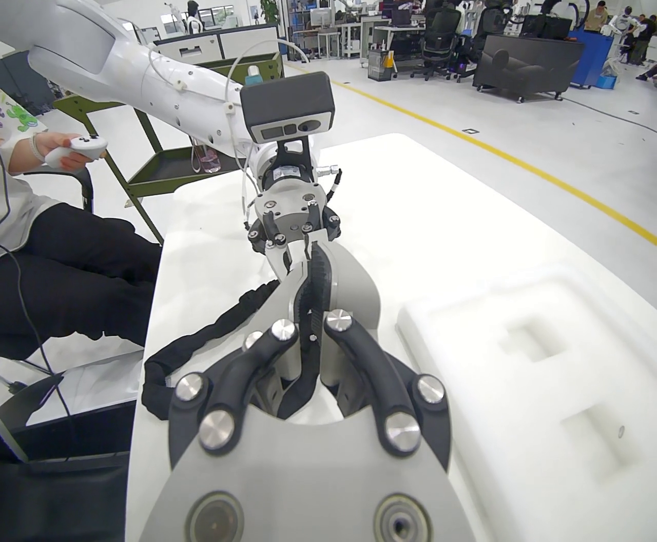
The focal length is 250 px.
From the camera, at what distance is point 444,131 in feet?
7.815

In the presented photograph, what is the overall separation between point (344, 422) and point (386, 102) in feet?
13.100

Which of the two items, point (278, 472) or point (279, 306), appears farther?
point (279, 306)

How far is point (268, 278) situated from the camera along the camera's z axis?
353 millimetres

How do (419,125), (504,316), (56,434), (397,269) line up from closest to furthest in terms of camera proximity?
1. (504,316)
2. (397,269)
3. (56,434)
4. (419,125)

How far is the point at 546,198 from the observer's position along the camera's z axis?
1.498 m

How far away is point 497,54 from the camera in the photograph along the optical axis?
2.900 meters

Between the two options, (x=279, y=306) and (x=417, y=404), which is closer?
(x=417, y=404)

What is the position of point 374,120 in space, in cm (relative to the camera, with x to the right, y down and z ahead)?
(65.8, -166.3, 279.4)

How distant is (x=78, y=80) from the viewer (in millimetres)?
261

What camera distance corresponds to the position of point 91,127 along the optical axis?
814 millimetres

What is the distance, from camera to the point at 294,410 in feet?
0.743

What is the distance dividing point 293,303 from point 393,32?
18.782ft

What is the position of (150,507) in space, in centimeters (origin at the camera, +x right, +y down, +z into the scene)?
(-14.4, 21.1, 19.3)

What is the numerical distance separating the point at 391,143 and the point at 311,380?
60.6cm

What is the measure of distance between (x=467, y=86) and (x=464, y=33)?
4.429 feet

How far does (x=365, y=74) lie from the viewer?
4.604 metres

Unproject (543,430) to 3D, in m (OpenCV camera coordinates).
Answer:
(0.175, 0.129, 0.170)

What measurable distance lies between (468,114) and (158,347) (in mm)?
3586

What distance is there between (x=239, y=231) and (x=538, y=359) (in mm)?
431

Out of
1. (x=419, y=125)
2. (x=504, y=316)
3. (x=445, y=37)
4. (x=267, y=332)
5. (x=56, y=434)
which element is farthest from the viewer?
(x=445, y=37)

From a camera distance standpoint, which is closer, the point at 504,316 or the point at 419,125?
the point at 504,316

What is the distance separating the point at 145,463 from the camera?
0.710 ft
